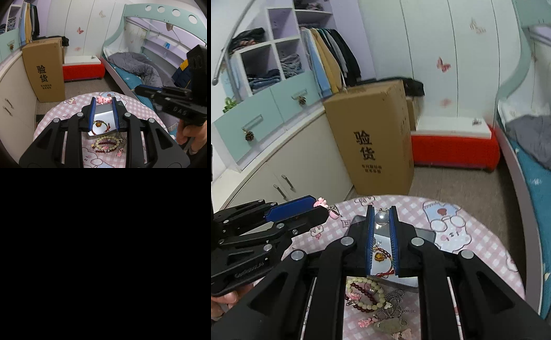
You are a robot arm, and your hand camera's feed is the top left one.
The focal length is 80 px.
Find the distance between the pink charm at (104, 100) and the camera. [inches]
5.1 inches
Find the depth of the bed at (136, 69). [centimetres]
114.1 centimetres
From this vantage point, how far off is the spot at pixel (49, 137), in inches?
1.8 inches
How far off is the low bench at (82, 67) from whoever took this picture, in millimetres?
1251 millimetres
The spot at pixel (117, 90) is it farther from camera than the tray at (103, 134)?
yes
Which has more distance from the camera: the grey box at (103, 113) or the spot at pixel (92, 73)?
the spot at pixel (92, 73)
